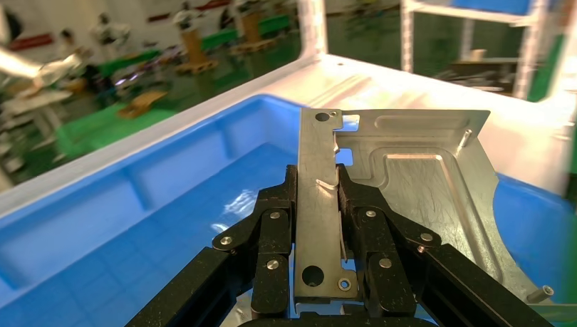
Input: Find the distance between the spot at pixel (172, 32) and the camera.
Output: 3629mm
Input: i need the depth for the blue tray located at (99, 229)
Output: 302mm
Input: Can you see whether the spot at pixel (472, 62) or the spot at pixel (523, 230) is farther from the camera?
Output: the spot at pixel (472, 62)
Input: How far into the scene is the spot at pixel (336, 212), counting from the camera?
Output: 138mm
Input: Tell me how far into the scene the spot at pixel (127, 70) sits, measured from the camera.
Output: 3092mm
